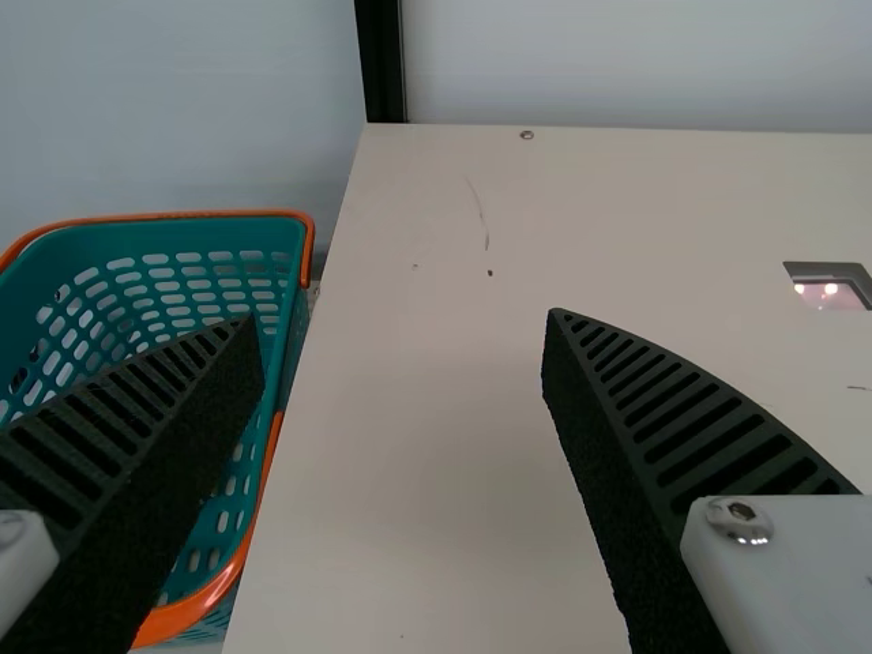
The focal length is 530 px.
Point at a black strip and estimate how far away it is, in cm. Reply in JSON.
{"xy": [386, 57], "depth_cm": 51.2}
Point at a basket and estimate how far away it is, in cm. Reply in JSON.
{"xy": [98, 289], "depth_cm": 55.0}
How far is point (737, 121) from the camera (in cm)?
58.9
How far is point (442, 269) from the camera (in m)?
0.415
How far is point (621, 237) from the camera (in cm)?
43.9
